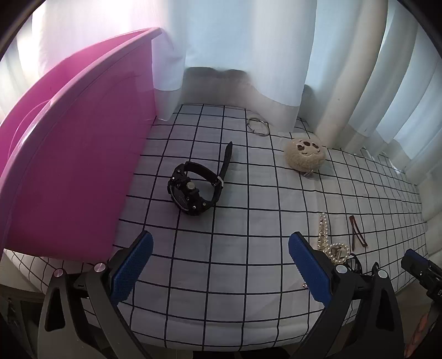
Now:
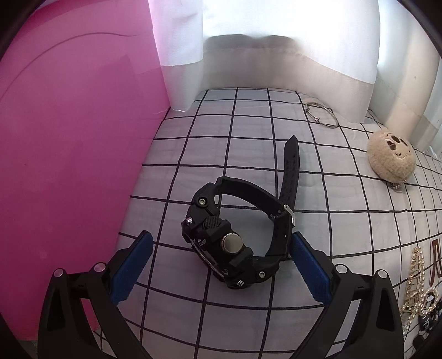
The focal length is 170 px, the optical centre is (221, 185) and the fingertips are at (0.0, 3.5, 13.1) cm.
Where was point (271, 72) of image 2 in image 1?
[228, 95]
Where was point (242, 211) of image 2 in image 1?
[198, 181]
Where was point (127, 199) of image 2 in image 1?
[131, 175]
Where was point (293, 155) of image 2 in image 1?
[229, 153]
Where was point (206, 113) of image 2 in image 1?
[180, 123]
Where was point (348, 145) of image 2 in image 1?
[272, 147]
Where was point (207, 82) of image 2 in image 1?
[182, 99]
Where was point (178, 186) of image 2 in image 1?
[162, 168]
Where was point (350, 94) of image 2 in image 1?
[279, 113]
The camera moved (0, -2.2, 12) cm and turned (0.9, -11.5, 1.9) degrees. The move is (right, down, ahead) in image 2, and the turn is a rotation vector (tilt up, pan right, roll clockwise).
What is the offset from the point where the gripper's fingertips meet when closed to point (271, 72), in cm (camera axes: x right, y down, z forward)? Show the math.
In image 1: (228, 95)
Lens distortion: too large to triangulate
Depth by eye ≈ 20.9 cm
Right of the camera ≈ 7.7 cm
Down from the camera ≈ -17.1 cm
Offset = (right, down, depth) - fingertips = (7.7, -17.1, 20.9) - (0.0, 3.5, 13.1) = (7.7, -20.6, 7.8) cm
Between the fingers? no
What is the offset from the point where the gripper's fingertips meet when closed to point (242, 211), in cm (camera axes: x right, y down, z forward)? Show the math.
In image 1: (198, 181)
Lens distortion: small
Without the rotation = (198, 181) rotated by (-0.9, 11.5, -1.9) degrees = (232, 184)
Shift in y = 184 - 211 = -27 px
Pixels from centre = 184 - 185 = -1 px
Depth = (focal length × move down - pixels from centre × move ahead) / shift = (170 × (-2.2) - (-1) × 12) / (-27) = (-374 - (-12)) / (-27) = -362 / (-27) = 13.4 cm
Right of the camera = (x - centre x) × depth / focal length = (242 - 221) × 13.4 / 170 = 1.7 cm
Down from the camera = (y - centre y) × depth / focal length = (211 - 185) × 13.4 / 170 = 2.0 cm
Offset = (right, down, depth) - fingertips = (1.7, 2.0, 13.4) - (0.0, 3.5, 13.1) = (1.7, -1.5, 0.3) cm
Between the fingers? maybe
